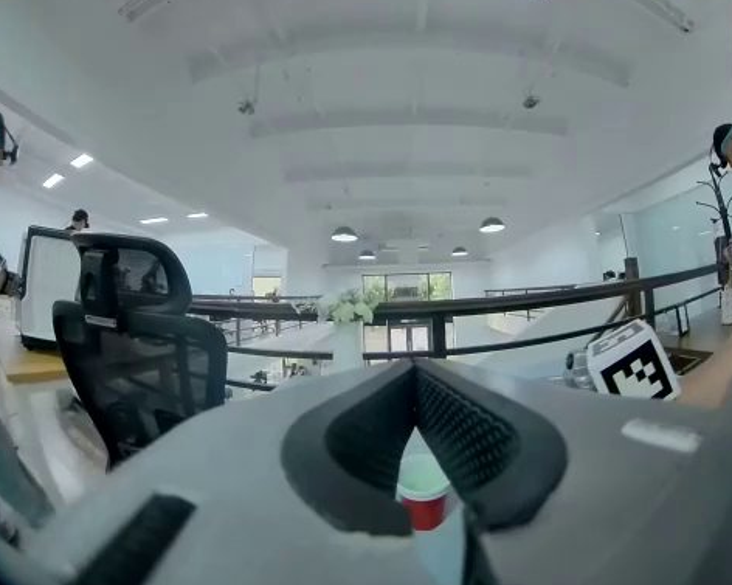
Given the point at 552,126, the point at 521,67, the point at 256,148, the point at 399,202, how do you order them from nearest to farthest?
the point at 521,67 → the point at 552,126 → the point at 256,148 → the point at 399,202

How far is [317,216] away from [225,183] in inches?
114.89

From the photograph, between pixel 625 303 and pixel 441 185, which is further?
pixel 441 185

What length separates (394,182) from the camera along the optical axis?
442.8cm

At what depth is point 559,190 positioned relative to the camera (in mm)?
3623

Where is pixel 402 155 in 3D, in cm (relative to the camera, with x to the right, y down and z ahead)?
(60.9, -248.5, 377.2)

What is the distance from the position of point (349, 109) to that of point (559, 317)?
4022 mm

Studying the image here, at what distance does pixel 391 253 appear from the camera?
667.2 centimetres

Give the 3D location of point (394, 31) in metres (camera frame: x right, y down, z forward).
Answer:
(0.162, -2.598, 1.480)

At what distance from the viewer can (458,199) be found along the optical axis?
4.837 m

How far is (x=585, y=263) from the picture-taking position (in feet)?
9.797

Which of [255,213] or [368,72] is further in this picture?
[255,213]

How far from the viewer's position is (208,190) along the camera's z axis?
2.919 metres

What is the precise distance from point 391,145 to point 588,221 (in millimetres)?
3920

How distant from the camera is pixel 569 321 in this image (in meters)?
2.225

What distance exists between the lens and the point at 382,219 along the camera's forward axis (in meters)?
5.824

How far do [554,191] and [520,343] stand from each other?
4.850 meters

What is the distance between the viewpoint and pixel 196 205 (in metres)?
2.831

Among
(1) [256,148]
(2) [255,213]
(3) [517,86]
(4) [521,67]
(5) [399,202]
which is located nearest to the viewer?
(4) [521,67]

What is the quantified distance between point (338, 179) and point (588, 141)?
4741 mm

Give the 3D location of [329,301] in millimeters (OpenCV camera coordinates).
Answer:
(-96, 25, 627)

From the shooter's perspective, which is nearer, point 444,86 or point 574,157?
point 444,86

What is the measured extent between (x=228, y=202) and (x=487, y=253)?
6.151 m
